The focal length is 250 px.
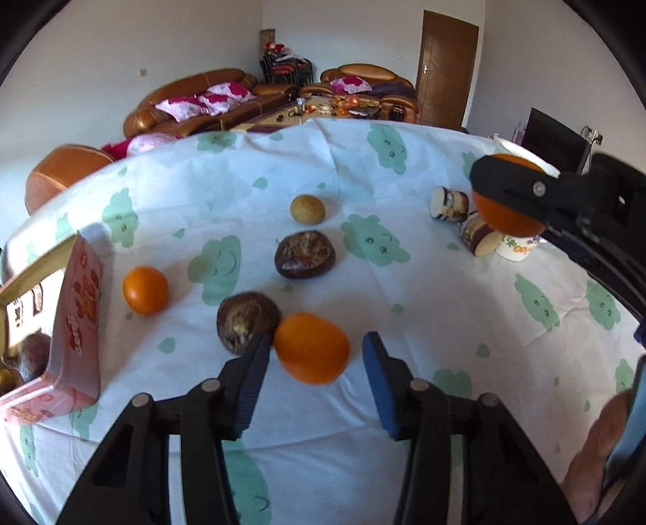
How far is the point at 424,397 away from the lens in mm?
65

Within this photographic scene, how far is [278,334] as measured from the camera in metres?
0.118

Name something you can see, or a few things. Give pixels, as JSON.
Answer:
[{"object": "box", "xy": [79, 318]}]

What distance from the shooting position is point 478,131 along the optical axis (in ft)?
8.350

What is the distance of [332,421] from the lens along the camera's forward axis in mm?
113

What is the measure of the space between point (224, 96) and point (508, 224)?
2867 mm

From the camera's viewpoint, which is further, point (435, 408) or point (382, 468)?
point (382, 468)

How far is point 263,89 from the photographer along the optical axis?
2548 mm

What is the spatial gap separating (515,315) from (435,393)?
15.0cm

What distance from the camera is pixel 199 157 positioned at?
19.2cm

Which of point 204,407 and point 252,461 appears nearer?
point 204,407

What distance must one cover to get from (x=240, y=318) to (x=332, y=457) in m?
0.087

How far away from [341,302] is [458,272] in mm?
104

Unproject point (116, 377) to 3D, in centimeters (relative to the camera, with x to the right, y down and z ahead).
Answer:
(-13.6, 6.9, 11.7)

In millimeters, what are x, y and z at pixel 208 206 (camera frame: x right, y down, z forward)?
(-101, -65, 210)

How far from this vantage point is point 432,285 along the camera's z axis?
0.169m

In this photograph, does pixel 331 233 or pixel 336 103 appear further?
pixel 336 103

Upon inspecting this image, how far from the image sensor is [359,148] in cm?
22.0
